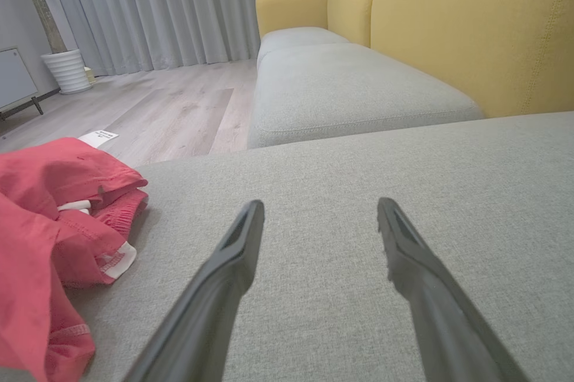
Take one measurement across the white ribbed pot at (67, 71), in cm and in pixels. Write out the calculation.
Physical span ≈ 27.5 cm
Edges: (53, 76), (83, 66)
Span in pixels = √((83 - 53)² + (76 - 66)²) = 32 px
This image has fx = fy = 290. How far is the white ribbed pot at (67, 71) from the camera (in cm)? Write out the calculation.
Depth = focal length × physical span / span in pixels = 290 × 27.5 / 32 = 249.2 cm
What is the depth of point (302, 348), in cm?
18.7
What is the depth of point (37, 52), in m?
2.533
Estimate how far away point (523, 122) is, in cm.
45.6
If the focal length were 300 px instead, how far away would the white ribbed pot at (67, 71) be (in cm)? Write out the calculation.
Depth = focal length × physical span / span in pixels = 300 × 27.5 / 32 = 257.8 cm
